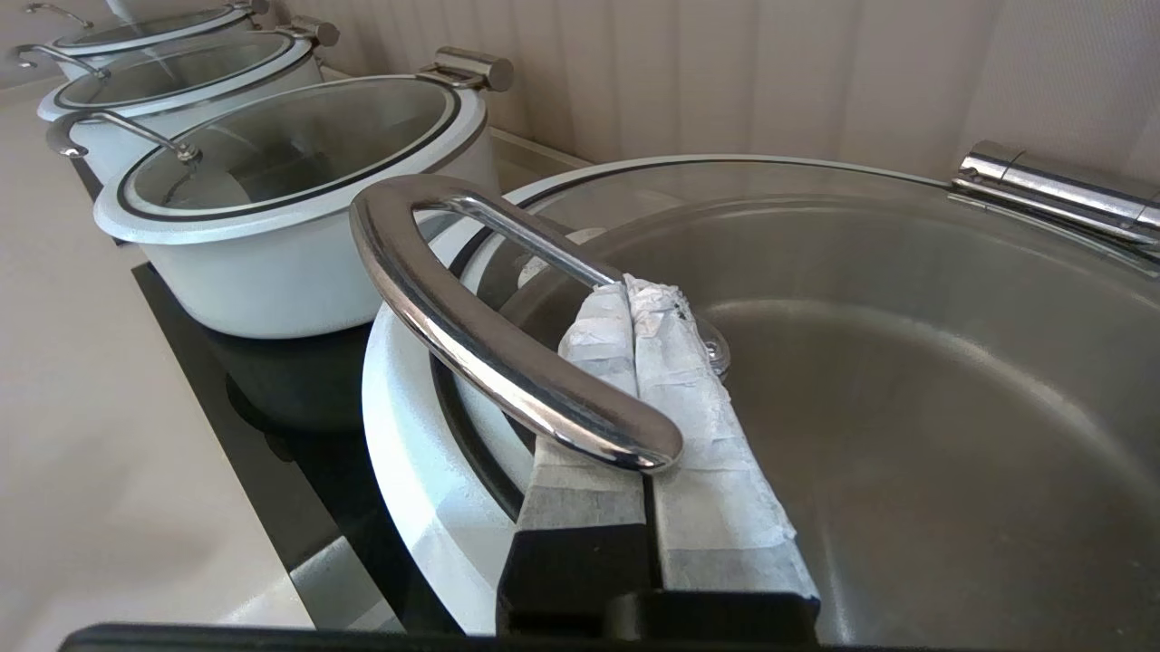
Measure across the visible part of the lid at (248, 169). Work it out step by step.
Actual size ≈ 32.4 cm
Edge pixels: (96, 213), (482, 103)
Size in the image = √((482 − 96)² + (213 − 103)²) = 401 px
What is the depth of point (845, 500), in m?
0.271
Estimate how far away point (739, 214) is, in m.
0.324
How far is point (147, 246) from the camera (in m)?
0.445
